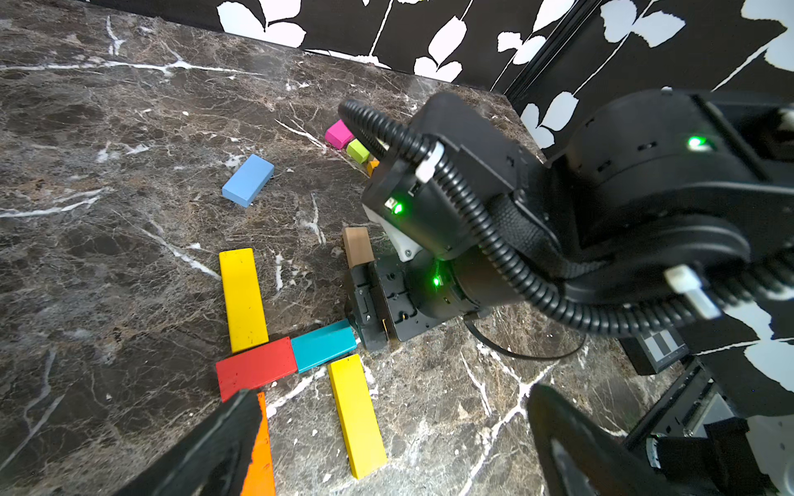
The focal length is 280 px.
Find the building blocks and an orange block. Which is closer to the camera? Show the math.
Building blocks: pixel (267, 364), depth ≈ 24.1 cm
Orange block: pixel (262, 463), depth ≈ 21.3 cm
Compare the depths: 21.3 < 24.1
Answer: orange block
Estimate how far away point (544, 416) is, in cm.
8.7
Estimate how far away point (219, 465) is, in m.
0.077
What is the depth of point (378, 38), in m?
0.569
